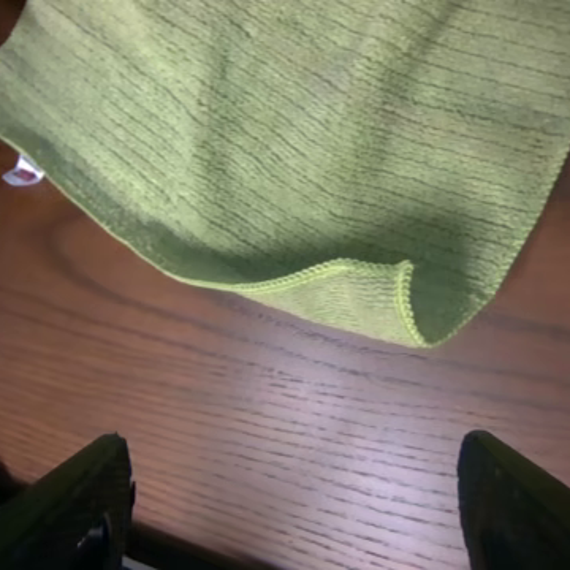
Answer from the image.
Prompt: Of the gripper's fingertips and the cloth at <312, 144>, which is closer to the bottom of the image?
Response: the gripper's fingertips

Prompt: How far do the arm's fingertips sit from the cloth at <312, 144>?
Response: 165 mm

